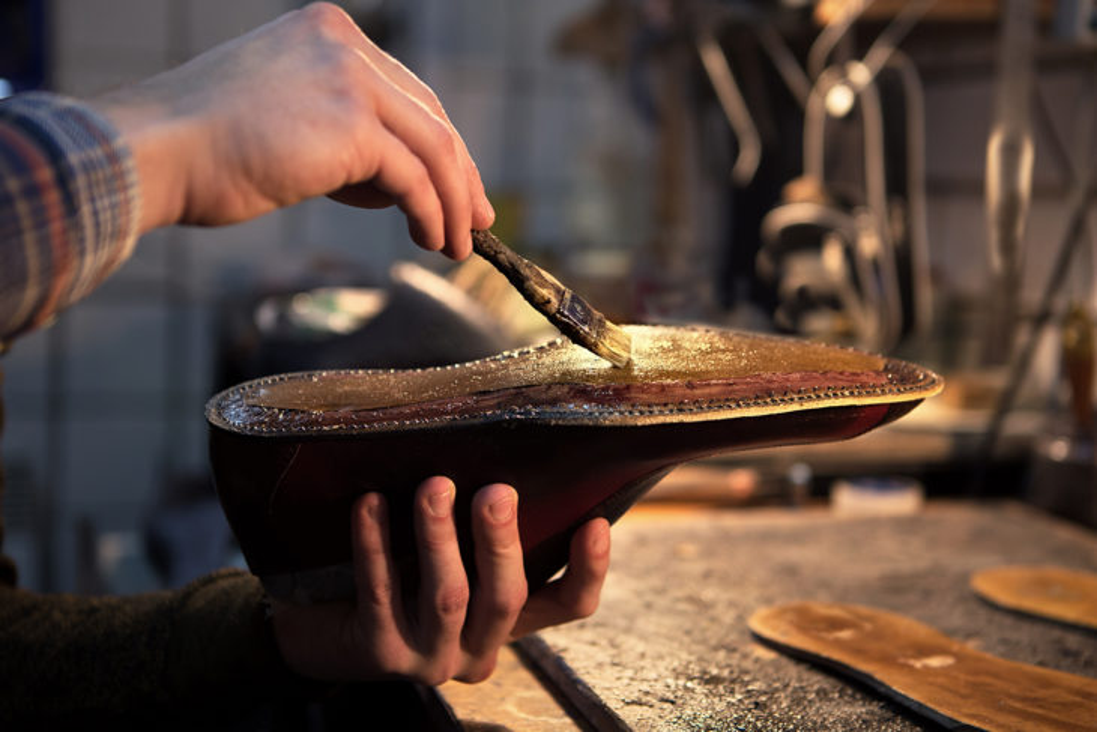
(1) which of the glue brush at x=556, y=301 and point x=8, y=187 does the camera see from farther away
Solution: The glue brush at x=556, y=301.
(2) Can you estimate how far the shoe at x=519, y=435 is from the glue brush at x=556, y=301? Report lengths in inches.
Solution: 2.6 in.
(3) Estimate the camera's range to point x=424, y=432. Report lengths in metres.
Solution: 0.631 m.
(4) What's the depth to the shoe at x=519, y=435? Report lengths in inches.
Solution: 25.0 in.
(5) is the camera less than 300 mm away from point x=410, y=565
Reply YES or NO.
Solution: NO.
